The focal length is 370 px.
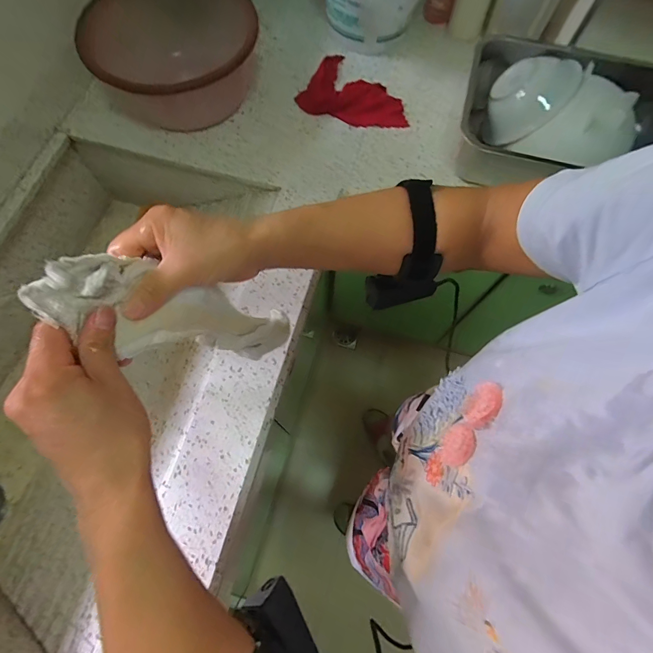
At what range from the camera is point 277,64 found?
30.74 inches

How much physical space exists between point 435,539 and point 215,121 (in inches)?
30.14

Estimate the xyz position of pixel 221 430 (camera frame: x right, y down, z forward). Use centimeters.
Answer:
(-15.1, 14.9, 52.9)

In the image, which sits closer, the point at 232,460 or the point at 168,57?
the point at 232,460

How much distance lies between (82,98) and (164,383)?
57.6 centimetres

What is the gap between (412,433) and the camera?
1.243 feet

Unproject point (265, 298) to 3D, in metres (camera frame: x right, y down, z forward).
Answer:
(-0.099, -0.045, 0.597)

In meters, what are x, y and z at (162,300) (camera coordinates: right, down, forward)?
(-0.118, -0.019, 0.266)

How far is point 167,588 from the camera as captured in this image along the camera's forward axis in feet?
0.69

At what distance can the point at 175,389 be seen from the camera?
59.5 centimetres

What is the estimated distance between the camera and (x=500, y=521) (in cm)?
23.2

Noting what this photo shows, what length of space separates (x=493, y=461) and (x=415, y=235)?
0.18 meters

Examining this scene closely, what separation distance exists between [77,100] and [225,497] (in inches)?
30.47

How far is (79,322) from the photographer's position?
23.6 cm

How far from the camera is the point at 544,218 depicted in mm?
258

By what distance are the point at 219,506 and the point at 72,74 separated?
81.1cm

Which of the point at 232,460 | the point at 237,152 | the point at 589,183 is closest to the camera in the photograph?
the point at 589,183

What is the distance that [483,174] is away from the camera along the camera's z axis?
633 mm

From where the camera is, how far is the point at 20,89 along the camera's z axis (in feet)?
2.10

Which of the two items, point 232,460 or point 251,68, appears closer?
point 232,460

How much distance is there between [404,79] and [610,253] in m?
0.71

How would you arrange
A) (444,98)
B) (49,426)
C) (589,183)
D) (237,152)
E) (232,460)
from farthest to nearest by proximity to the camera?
(444,98), (237,152), (232,460), (589,183), (49,426)
